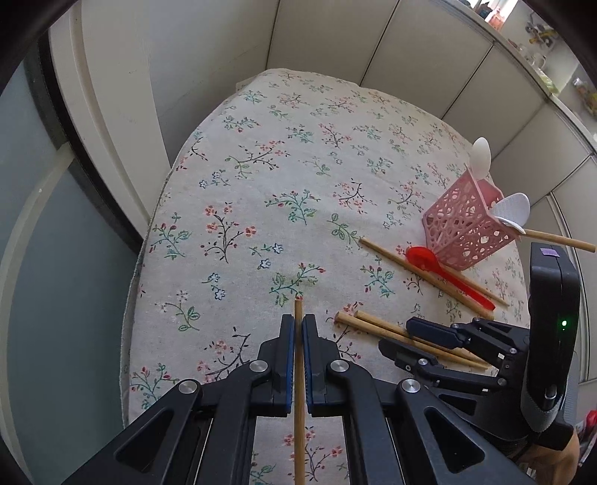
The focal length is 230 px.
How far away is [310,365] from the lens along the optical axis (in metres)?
0.079

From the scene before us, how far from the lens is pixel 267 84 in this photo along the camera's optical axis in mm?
313

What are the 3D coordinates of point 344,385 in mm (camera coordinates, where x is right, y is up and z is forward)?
(15, -42, 69)

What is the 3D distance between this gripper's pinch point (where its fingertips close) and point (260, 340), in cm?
6.3

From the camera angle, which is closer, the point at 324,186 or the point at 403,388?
the point at 403,388

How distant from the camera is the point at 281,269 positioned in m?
0.202

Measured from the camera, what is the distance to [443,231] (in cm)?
22.7

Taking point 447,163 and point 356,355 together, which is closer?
point 356,355

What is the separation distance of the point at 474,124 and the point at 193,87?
3.732 feet

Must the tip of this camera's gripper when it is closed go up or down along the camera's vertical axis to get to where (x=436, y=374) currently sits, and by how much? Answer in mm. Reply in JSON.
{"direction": "down", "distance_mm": 38}

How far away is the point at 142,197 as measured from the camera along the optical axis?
16.1cm

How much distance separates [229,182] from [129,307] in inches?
6.27

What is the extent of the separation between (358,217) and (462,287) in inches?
6.40

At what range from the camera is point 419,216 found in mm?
276

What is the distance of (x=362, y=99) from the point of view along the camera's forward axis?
0.367 metres

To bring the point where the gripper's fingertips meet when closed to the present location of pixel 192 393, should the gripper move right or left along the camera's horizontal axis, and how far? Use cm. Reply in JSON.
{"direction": "left", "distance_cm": 3.4}

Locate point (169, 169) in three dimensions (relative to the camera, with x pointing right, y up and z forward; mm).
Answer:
(-137, 97, 199)

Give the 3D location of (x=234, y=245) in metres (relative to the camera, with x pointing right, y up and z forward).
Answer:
(-0.059, 0.015, 0.200)

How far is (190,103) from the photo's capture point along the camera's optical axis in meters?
0.358

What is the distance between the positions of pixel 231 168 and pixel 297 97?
220 millimetres

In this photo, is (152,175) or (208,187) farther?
(208,187)

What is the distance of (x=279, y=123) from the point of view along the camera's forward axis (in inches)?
11.18

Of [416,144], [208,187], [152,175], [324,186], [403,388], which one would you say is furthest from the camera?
[416,144]

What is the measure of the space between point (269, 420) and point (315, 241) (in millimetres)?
168

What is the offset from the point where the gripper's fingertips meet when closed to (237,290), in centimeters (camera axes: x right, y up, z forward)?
(-5.2, 1.2, 5.6)

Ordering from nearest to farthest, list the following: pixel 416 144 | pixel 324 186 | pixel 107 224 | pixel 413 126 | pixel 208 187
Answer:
pixel 107 224
pixel 208 187
pixel 324 186
pixel 416 144
pixel 413 126

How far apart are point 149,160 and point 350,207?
0.692ft
